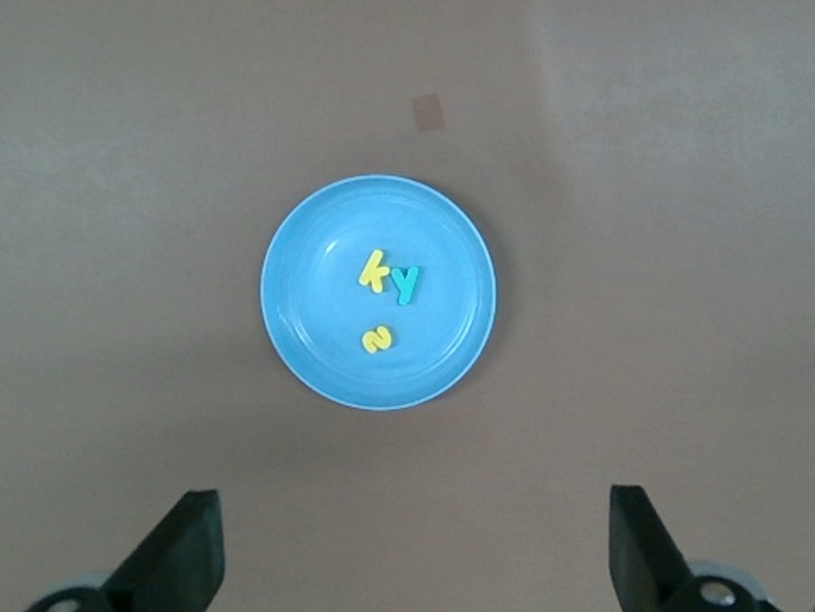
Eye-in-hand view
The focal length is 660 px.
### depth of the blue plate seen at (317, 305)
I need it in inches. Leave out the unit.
22.3

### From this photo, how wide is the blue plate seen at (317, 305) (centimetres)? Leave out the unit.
19.6

